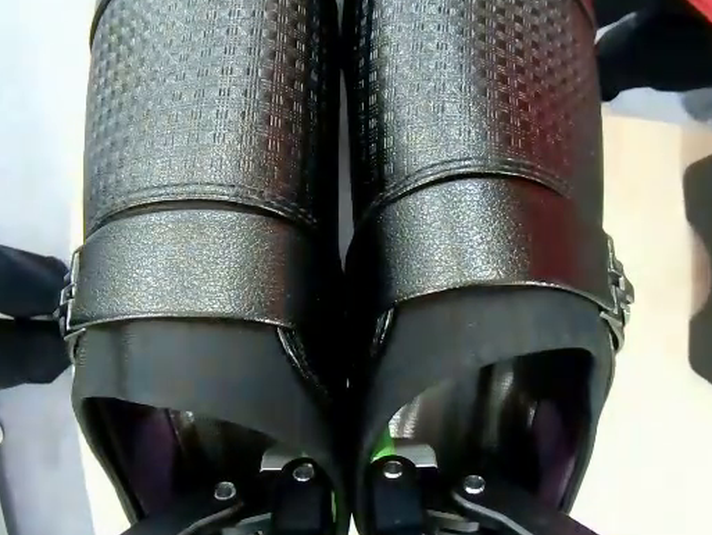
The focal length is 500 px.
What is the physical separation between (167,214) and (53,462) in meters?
1.582

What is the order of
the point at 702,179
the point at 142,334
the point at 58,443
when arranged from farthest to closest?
the point at 58,443 → the point at 702,179 → the point at 142,334

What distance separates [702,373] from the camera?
0.325 meters

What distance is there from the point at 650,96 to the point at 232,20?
136.9 cm

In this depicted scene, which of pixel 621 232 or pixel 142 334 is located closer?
pixel 142 334

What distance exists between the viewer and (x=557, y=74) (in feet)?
0.379

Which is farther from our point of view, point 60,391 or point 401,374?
point 60,391

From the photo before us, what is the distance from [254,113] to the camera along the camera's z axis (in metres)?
0.116

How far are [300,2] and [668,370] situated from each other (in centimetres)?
37.7

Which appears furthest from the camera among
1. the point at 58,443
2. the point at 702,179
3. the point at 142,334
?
the point at 58,443

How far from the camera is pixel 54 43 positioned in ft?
4.157

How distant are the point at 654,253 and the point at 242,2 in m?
0.354

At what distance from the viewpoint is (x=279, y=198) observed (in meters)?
0.116

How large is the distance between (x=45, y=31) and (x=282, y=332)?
1701 millimetres

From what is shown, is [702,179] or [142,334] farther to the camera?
[702,179]

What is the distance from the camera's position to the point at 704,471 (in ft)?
1.120

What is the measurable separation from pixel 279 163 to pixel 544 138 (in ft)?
0.210

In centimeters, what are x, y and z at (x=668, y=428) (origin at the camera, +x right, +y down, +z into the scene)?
(25.6, 13.0, 34.2)

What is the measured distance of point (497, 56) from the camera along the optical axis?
0.369 feet

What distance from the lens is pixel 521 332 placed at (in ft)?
0.327

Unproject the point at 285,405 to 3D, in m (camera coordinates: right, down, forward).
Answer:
(-0.015, 0.029, 0.102)

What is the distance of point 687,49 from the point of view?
53.1 cm

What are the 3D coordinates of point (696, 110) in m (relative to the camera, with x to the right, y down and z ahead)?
(0.952, -0.442, 1.139)
